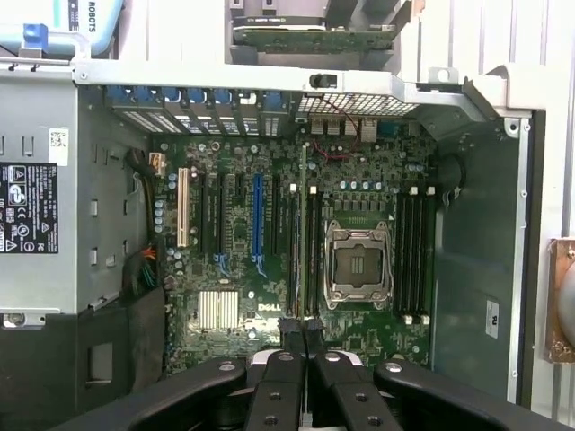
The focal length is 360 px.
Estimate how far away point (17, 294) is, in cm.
24.9
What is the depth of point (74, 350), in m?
0.251
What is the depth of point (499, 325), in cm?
29.1
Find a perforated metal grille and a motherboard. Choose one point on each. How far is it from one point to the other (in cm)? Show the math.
Perforated metal grille: pixel (366, 105), depth ~ 33.7 cm
Motherboard: pixel (304, 226), depth ~ 39.5 cm
Difference across the image ~ 13.0 cm
Depth difference = 39.5 - 33.7 = 5.8 cm
Total distance = sqrt(difference across the image**2 + depth difference**2) = sqrt(13.0**2 + 5.8**2) = 14.2 cm
